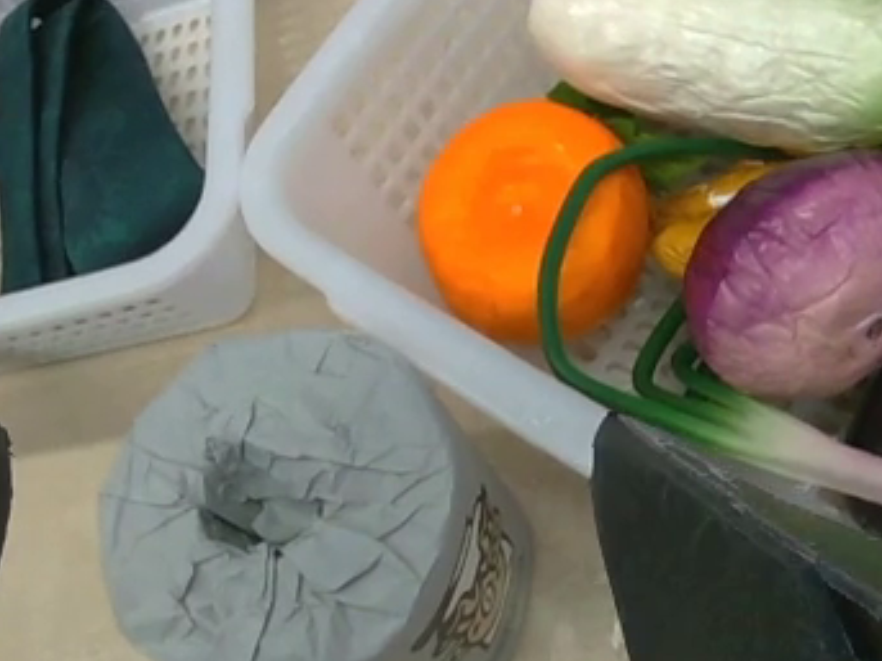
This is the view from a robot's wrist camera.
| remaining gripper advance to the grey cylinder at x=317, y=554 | 3.5 cm. |
